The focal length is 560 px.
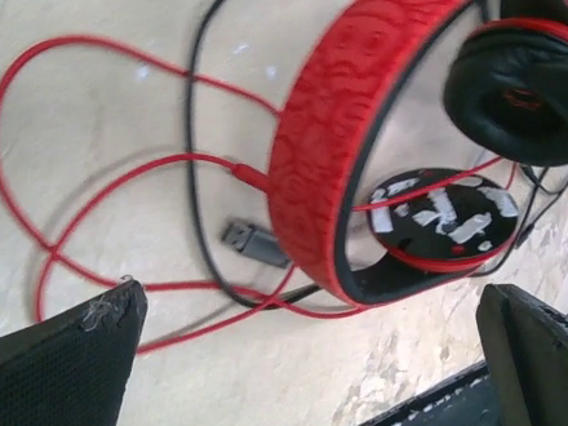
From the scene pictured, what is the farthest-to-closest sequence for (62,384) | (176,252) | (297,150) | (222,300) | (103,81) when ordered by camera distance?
(222,300) → (176,252) → (103,81) → (297,150) → (62,384)

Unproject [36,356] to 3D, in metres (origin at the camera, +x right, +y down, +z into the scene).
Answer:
(-0.042, 0.024, 0.101)

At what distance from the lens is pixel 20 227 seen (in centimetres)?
23.1

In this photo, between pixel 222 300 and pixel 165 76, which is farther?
pixel 222 300

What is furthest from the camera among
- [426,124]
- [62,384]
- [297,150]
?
[426,124]

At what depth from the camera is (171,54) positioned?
0.260 m

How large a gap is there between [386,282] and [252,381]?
0.333 ft

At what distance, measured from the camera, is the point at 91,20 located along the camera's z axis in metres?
0.236

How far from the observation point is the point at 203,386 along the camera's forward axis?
295 millimetres

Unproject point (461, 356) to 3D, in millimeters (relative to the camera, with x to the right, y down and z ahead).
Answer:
(151, 122, 457)

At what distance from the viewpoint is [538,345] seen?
11.0 centimetres

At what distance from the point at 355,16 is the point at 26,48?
12.7 cm

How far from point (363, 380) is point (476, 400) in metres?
0.157

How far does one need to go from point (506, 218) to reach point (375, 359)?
0.514 feet

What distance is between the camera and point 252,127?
0.961ft

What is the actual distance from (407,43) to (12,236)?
16.7 cm

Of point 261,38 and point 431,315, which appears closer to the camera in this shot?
point 261,38

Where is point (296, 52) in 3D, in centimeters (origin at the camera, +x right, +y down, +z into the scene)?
(0.7, -8.8, 30.5)

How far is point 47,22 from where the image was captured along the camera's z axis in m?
0.226

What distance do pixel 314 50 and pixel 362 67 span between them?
24 millimetres

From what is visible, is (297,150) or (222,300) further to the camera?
(222,300)

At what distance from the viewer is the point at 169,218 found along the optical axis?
0.889ft

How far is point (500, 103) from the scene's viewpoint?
276 mm
